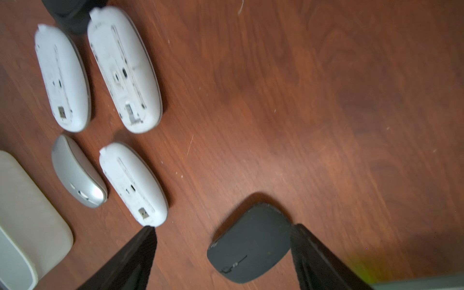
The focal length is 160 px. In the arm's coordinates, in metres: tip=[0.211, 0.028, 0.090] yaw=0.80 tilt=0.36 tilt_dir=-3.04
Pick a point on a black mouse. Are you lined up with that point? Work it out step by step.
Black mouse: pixel (251, 243)
Going straight down, the gripper lands at: (247, 174)
Offset right in the picture ≈ 0.008 m
Offset up in the picture ≈ -0.076 m
Picture right, in the arm's axes = (cos(yaw), sin(yaw)) = (cos(0.80), sin(0.80)) = (0.697, 0.717)
Picture up, in the arm's axes = (-sin(yaw), cos(yaw)) = (-0.717, 0.697)
Move = offset right * picture right + offset up * picture up = 0.008 * (0.697, 0.717) + (-0.076) * (-0.717, 0.697) = (0.060, -0.047) m
New position = tip + move = (0.211, 0.028) + (0.060, -0.047) = (0.271, -0.019) m
Distance to move = sqrt(0.060^2 + (-0.047)^2) = 0.076 m
Lined up (within 0.02 m)? 0.076 >= 0.02, so no
